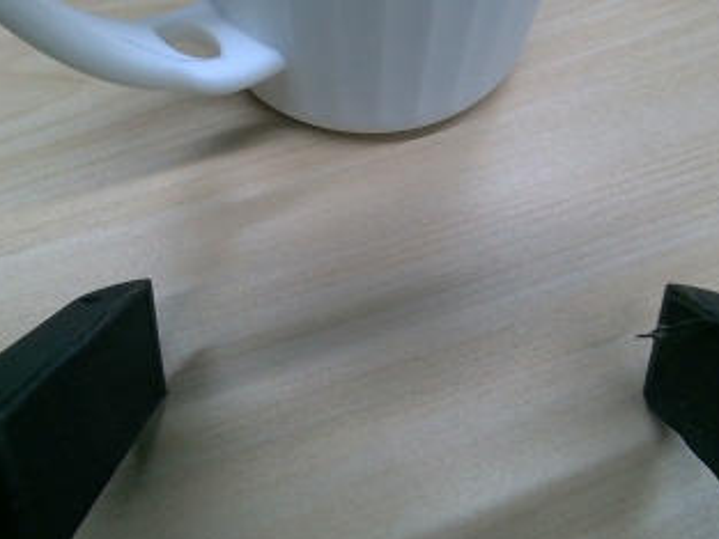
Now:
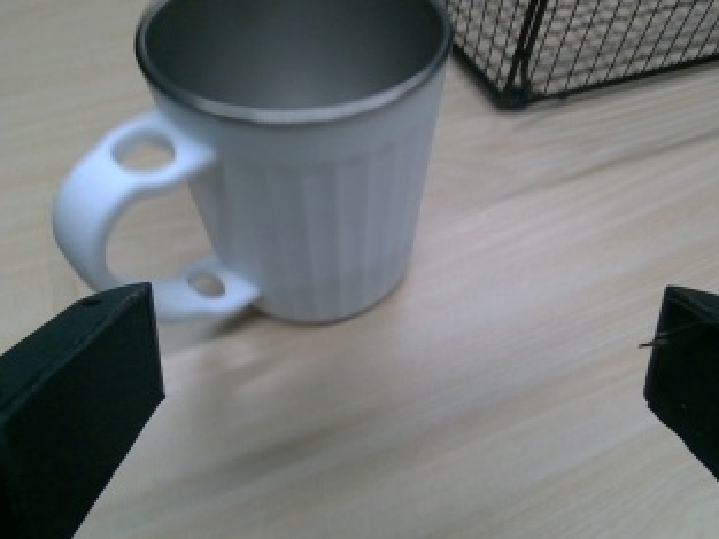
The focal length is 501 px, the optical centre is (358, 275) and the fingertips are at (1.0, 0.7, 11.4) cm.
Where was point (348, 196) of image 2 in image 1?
out of view
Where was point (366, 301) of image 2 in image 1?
[455, 106]
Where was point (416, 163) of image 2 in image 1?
out of view
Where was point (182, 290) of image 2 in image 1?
[145, 39]
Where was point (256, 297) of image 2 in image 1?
[276, 69]
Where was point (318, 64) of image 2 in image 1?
out of view
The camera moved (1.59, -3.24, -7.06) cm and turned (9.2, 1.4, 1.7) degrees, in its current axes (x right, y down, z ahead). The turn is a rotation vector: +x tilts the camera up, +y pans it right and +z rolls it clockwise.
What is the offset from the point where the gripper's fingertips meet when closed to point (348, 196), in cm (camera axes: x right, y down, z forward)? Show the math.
In image 1: out of view, so can't triangulate
Depth by eye ≈ 13.8 cm
Right of the camera = (x - centre x) * depth / focal length = (348 - 358) * 13.8 / 501 = -0.3 cm
Down from the camera = (y - centre y) * depth / focal length = (196 - 275) * 13.8 / 501 = -2.2 cm
From the fingertips = (right, down, depth) - fingertips = (-0.3, -2.2, 13.8) - (1.0, 0.7, 11.4) = (-1.3, -2.9, 2.4) cm
Between the fingers? no
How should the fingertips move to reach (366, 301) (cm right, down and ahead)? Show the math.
In image 1: (455, 106)
Lens distortion: small
Corrected for the turn = (455, 106) rotated by (-9.2, -1.4, -1.7) degrees = (435, 190)
Shift in y = 190 - 301 = -111 px
Pixels from centre = 190 - 275 = -85 px
Depth = (focal length * move down - pixels from centre * move ahead) / shift = (501 * (-3.24) - (-85) * (-7.06)) / (-111) = (-1623.24 - 600.1) / (-111) = -2223.34 / (-111) = 20.0 cm
Right of the camera = (x - centre x) * depth / focal length = (366 - 358) * 20.0 / 501 = 0.3 cm
Down from the camera = (y - centre y) * depth / focal length = (301 - 275) * 20.0 / 501 = 1.0 cm
From the fingertips = (right, down, depth) - fingertips = (0.3, 1.0, 20.0) - (1.0, 0.7, 11.4) = (-0.7, 0.3, 8.6) cm
Between the fingers? no
